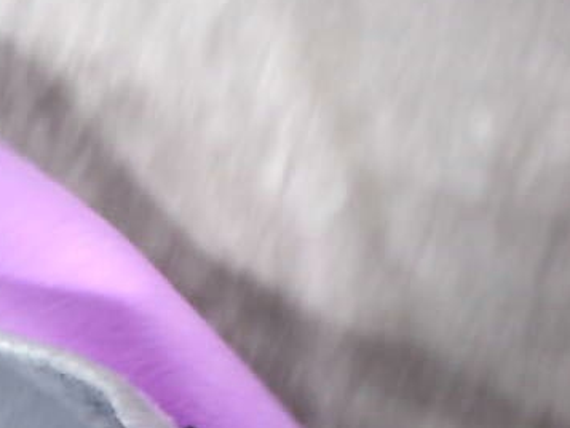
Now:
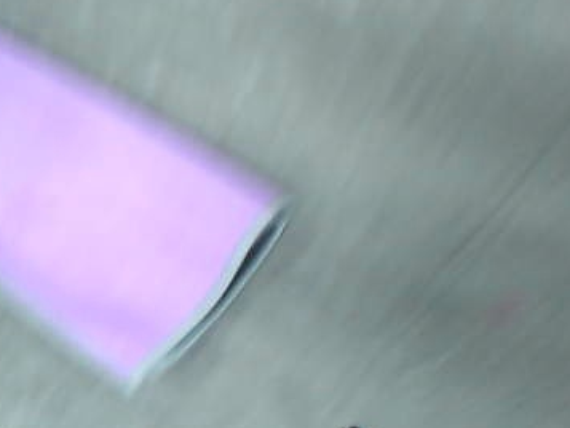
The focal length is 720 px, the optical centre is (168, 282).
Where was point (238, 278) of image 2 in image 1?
out of view
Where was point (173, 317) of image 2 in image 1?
out of view
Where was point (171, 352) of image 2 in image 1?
out of view
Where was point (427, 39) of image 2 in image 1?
[505, 339]
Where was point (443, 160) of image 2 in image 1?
out of view
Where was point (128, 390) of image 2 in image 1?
out of view
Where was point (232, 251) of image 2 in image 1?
out of view
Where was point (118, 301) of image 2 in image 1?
out of view
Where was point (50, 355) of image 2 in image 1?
out of view
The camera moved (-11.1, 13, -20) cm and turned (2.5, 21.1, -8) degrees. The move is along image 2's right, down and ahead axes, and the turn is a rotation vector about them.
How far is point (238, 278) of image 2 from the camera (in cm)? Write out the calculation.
In image 1: out of view, so can't triangulate
Estimated depth ≈ 33.6 cm
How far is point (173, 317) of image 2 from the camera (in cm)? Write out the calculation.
In image 1: out of view, so can't triangulate
Estimated depth ≈ 32.5 cm
